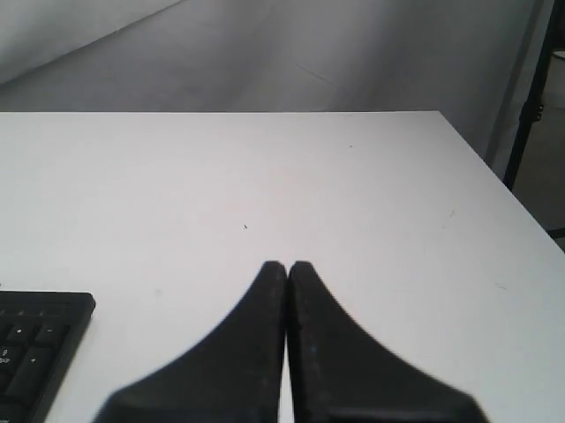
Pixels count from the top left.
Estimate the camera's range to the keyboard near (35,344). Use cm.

About 27.9 centimeters from the camera.

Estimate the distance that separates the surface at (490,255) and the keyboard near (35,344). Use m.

0.354 meters or so.

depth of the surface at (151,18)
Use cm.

The surface at (151,18) sits about 76.6 centimeters away.

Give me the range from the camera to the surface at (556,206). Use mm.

It's 1429 millimeters away.

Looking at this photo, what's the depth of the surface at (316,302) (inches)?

3.6 inches, roughly.

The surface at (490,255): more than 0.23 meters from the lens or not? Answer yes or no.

yes

